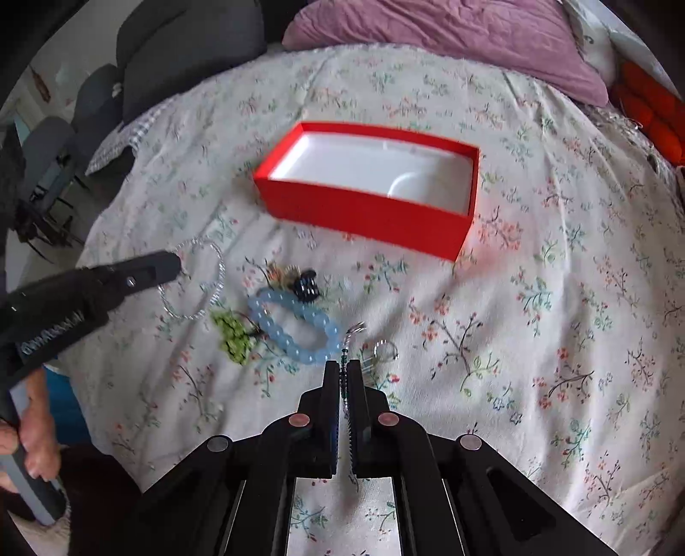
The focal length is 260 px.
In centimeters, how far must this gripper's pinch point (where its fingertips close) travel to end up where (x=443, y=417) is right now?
8.4

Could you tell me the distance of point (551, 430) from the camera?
134 millimetres

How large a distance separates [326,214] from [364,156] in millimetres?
69

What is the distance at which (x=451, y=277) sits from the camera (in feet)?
0.645

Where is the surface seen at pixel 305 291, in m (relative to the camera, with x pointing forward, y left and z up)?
(0.198, 0.029, 0.008)

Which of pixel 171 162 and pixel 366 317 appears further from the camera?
pixel 171 162

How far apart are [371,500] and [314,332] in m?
0.131

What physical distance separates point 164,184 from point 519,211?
48.6 cm

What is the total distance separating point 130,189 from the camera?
36.6 centimetres

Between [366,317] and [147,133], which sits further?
[147,133]

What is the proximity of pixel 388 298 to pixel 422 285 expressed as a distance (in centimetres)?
2.8

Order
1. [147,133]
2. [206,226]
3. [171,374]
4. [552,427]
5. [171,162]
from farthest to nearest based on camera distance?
[147,133], [171,162], [206,226], [171,374], [552,427]

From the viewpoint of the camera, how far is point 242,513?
0.126 feet

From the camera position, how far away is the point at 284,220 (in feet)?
0.802

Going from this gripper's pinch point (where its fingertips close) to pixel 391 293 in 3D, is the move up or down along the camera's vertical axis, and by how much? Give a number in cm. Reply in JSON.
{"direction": "up", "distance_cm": 4.2}

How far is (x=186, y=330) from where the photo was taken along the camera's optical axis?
0.214 m

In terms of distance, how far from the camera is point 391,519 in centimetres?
13.1

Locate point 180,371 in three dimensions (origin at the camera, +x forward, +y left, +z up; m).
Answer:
(0.196, 0.145, -0.063)

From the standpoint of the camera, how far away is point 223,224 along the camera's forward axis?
249 mm

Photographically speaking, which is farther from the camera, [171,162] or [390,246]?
[171,162]

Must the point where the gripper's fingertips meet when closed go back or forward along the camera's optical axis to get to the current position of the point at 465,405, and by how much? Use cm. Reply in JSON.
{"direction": "forward", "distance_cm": 2.9}

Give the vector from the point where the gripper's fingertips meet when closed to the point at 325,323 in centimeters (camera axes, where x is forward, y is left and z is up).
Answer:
(6.9, 1.5, 1.9)

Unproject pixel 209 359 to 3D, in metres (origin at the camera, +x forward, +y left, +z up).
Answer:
(0.199, 0.114, -0.050)

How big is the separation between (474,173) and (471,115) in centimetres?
17.7

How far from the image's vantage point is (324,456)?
0.062 meters

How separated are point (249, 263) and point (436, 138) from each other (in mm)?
203

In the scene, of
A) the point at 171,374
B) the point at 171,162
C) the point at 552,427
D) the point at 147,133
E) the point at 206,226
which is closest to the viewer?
the point at 552,427
